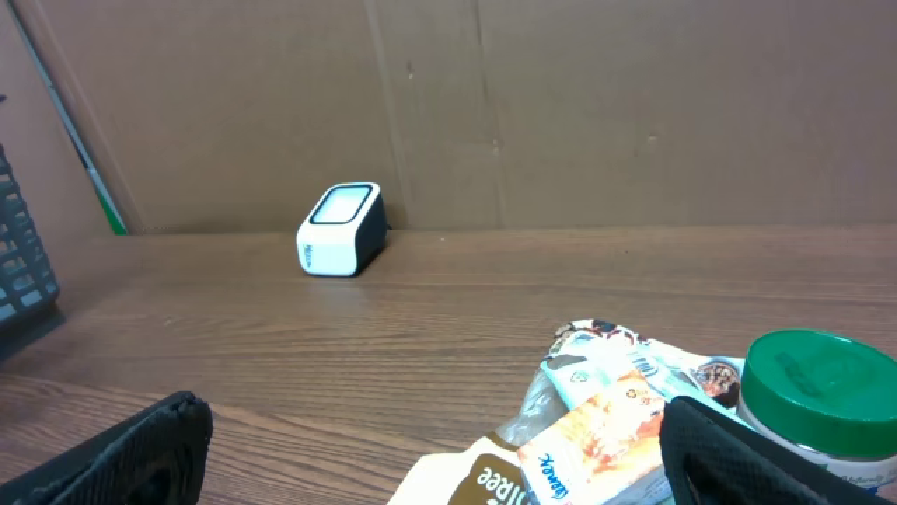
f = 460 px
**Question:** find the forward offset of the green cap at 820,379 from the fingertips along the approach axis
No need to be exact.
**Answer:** Something like 0.10 metres.

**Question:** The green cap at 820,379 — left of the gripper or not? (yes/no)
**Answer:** no

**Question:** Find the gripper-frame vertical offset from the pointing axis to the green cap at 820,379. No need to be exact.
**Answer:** Move the gripper 0.08 metres down.

